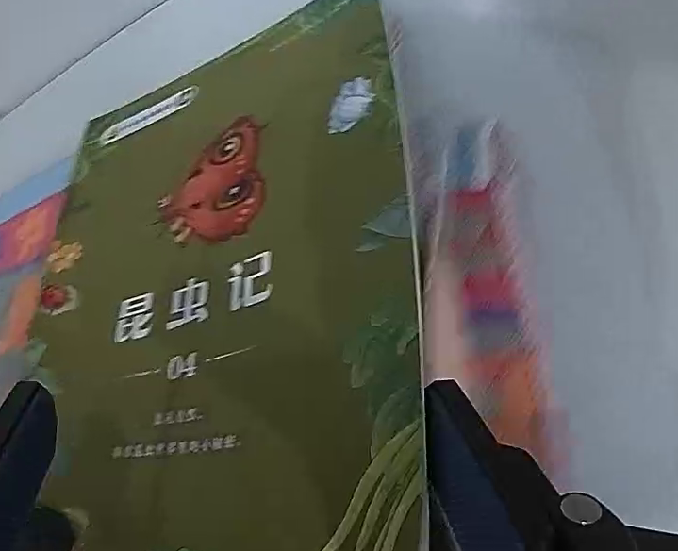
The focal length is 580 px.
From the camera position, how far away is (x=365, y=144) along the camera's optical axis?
0.544ft

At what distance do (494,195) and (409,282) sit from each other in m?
0.034

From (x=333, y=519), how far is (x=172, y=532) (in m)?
0.049

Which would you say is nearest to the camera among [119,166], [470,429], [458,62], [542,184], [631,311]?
[470,429]

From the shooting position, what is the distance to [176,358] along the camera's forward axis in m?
0.168

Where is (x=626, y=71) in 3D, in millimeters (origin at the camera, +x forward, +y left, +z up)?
(151, -89, 58)

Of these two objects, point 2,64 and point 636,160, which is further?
point 2,64

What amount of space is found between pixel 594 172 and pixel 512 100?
0.120 feet

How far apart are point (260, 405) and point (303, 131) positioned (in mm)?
88

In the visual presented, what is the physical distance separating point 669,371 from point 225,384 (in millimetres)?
115

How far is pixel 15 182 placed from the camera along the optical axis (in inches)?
12.10

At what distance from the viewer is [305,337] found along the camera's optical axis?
0.148 meters

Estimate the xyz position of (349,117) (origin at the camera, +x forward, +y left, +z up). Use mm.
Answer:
(174, -4, 48)

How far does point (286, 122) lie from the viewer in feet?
0.621

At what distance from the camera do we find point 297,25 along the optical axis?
211 millimetres

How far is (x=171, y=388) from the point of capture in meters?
0.164

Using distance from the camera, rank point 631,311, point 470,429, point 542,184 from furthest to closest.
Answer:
point 542,184 > point 631,311 > point 470,429

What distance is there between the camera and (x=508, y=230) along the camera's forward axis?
0.146 meters

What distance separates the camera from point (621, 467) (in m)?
0.114

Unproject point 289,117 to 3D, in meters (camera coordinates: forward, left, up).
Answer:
(0.189, 0.016, 0.053)

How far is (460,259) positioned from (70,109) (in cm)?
26.6

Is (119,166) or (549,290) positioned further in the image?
(119,166)

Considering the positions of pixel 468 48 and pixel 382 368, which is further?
pixel 468 48
